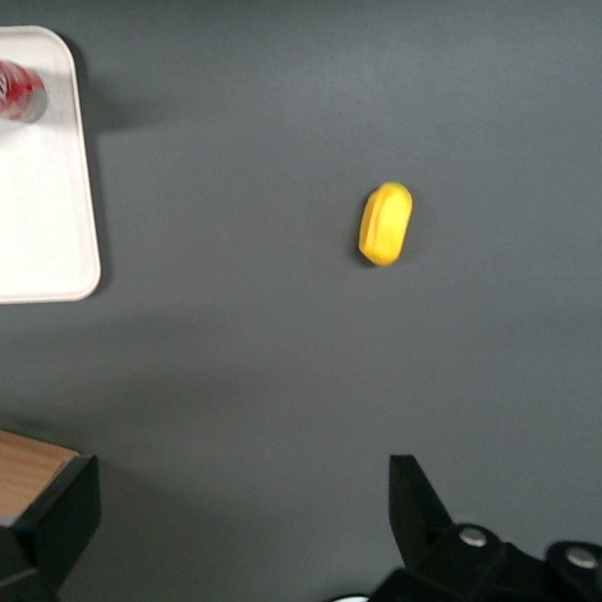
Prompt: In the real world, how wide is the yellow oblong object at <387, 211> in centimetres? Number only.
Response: 4.4

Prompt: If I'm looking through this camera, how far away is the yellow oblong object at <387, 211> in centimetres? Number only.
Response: 47.6

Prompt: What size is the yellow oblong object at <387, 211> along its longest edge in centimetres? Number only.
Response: 8.1

